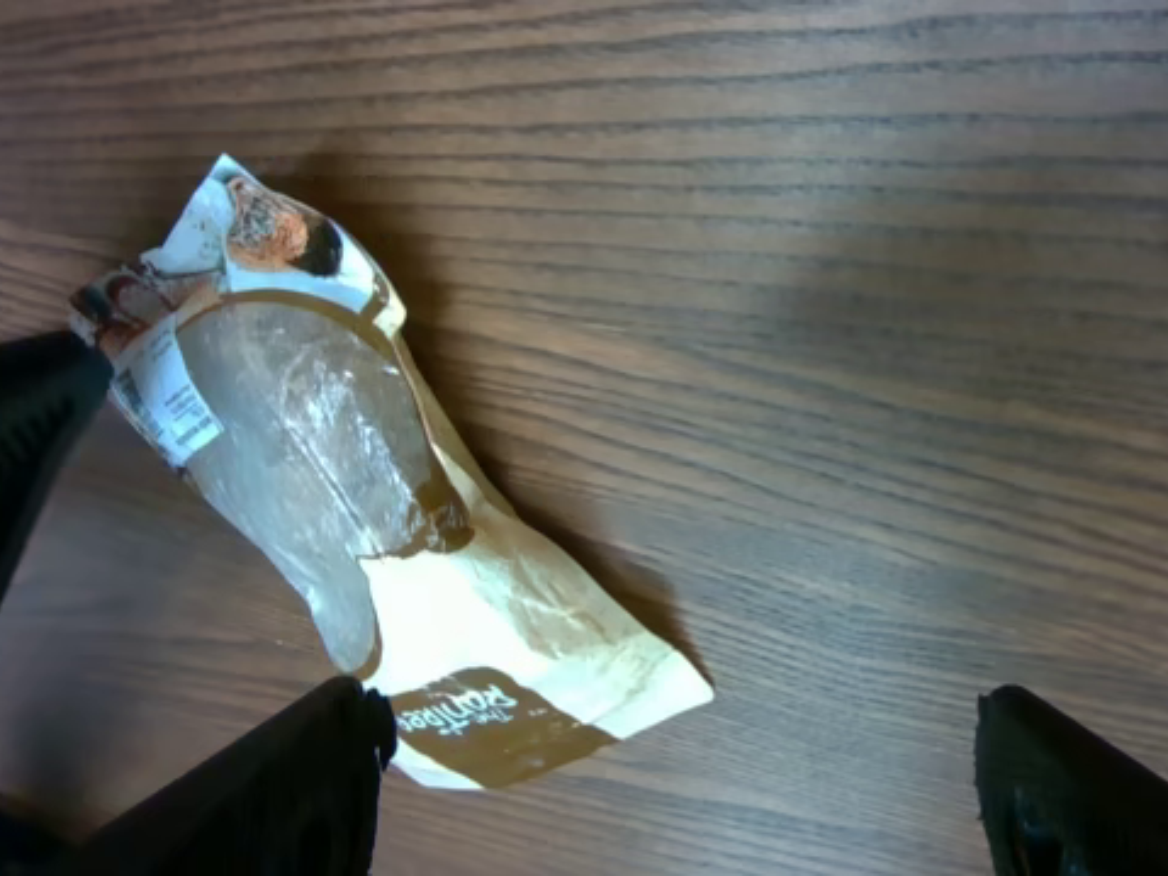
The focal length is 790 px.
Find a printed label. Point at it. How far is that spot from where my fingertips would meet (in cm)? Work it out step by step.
Where the fingertips would meet: at (694, 724), depth ≈ 9.5 cm
Printed label: at (164, 405), depth ≈ 24.1 cm
Ahead = object depth − fingertip depth = 24.1 − 9.5 = 14.6 cm
Right of the fingertips ≈ -16.3 cm
Down from the fingertips ≈ -4.4 cm
Total distance = √(ahead² + right² + down²) = √(14.6² + (-16.3)² + (-4.4)²) = 22.3 cm
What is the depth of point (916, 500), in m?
0.220
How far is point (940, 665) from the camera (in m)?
0.238
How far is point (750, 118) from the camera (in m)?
0.195
